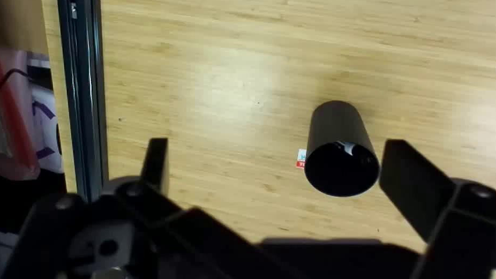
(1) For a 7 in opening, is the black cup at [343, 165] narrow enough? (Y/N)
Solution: Y
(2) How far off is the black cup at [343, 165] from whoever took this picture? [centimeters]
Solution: 54
